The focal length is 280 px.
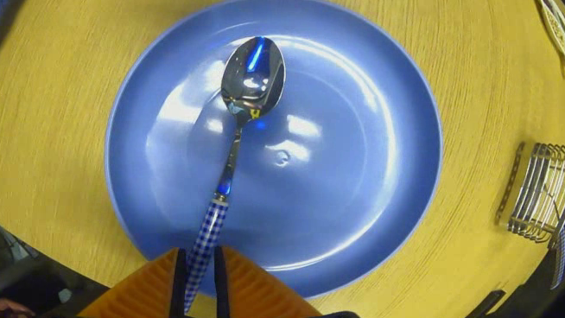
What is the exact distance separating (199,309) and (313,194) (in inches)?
5.54

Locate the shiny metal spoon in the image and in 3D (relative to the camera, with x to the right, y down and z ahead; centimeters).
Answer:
(252, 78), at (-1.4, -4.9, 14.4)

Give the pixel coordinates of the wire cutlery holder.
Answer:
(543, 190)

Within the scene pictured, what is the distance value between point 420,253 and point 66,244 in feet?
0.958

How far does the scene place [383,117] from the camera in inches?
7.04

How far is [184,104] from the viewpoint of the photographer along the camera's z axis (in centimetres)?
15.8

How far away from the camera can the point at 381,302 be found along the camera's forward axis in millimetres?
216

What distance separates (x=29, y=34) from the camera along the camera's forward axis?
0.138 meters

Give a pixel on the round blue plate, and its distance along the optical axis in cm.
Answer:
(337,164), 18.0 cm

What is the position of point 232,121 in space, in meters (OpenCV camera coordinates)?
(-0.029, -0.026, 0.165)

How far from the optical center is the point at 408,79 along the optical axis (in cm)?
16.4

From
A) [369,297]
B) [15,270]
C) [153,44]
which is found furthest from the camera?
[15,270]

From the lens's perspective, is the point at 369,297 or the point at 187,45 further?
the point at 369,297

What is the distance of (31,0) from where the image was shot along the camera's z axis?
0.132 meters

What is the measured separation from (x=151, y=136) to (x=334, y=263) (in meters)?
0.153

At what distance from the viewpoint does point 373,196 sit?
0.185 metres

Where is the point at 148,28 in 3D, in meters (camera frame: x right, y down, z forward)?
(-0.085, -0.102, 0.155)

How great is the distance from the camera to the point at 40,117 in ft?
0.493

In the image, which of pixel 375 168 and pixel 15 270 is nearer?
pixel 375 168

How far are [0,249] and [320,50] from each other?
1562 mm
